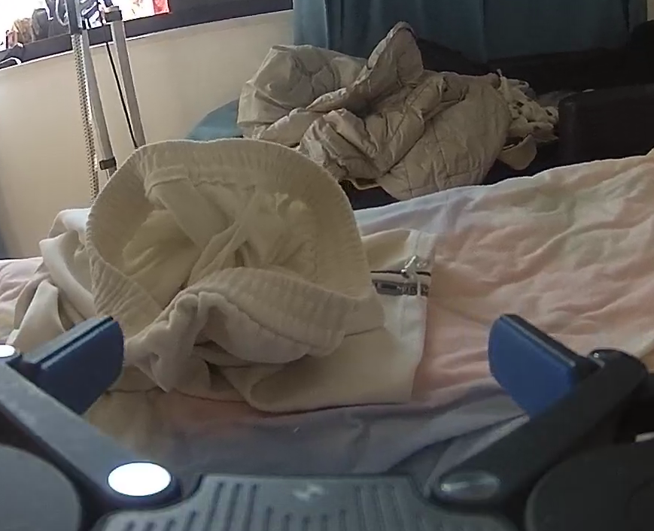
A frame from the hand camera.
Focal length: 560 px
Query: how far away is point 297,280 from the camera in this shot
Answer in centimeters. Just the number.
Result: 36.5
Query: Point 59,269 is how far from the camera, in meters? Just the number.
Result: 0.461
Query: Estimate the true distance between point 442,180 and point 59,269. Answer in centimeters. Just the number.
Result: 88.1
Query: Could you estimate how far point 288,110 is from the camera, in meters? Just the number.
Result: 1.332
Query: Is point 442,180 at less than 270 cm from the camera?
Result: Yes.
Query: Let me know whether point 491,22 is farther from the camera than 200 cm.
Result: No.
